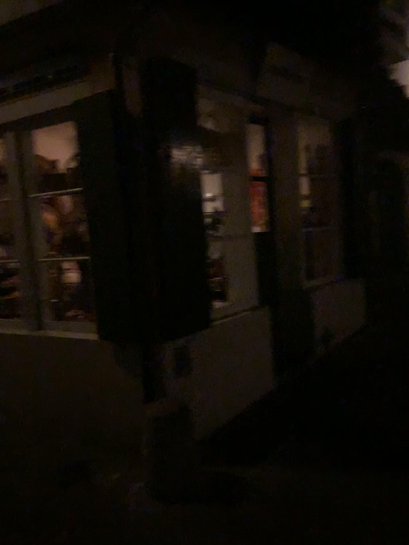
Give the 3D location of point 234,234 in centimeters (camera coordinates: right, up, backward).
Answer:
(28, 29, -409)

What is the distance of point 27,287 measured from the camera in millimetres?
3527

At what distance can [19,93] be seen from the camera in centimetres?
311

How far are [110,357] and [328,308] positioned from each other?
2398mm

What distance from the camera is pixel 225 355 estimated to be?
3.63 metres

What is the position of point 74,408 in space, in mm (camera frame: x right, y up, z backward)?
(-893, -985, -3146)

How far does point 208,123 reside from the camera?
386 centimetres

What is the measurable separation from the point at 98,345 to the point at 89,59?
188cm

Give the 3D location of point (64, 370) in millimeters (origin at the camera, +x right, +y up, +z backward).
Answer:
(-1010, -752, -3287)

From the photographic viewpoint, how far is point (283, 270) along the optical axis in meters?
4.52

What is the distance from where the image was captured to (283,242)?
14.8ft

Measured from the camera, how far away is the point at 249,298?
4.14 meters

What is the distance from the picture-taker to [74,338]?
3.21 meters

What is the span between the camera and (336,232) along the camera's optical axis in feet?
15.9

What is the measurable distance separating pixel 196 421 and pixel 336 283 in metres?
2.36
